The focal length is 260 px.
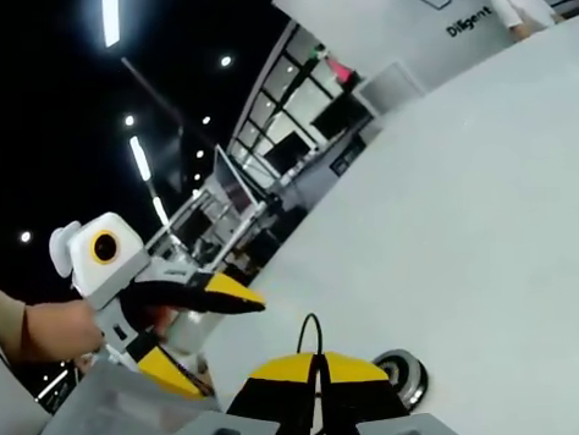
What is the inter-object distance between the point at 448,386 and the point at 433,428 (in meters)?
0.10

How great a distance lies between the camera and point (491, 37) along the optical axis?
121.2 centimetres

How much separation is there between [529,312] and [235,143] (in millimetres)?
4916

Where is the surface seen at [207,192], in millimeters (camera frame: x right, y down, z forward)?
(-1518, -460, 4568)

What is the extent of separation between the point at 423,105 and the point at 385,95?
878 mm

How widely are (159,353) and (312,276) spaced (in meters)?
0.28

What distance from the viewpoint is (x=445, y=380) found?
110mm

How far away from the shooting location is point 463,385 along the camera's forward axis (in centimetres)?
9.7

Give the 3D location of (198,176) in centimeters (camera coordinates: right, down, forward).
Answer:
(-176.6, -78.8, 474.1)

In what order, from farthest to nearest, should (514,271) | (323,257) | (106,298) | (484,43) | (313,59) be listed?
(313,59) → (484,43) → (323,257) → (106,298) → (514,271)

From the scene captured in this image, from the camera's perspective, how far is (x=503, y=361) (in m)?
0.09

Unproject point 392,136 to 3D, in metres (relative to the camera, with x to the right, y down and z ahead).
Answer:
(0.323, -0.262, 0.747)

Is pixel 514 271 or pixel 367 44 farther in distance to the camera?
pixel 367 44

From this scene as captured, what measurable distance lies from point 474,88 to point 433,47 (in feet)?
5.58

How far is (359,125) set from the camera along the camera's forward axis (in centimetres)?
202.0

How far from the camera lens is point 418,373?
4.60 inches

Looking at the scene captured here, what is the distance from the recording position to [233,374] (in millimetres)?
322

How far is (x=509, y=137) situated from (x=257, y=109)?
4.12m

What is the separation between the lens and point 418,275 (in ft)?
0.68

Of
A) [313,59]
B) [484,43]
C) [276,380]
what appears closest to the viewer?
[276,380]

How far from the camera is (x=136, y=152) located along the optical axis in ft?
8.68

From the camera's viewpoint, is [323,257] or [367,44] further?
[367,44]

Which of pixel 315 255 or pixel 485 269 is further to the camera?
pixel 315 255
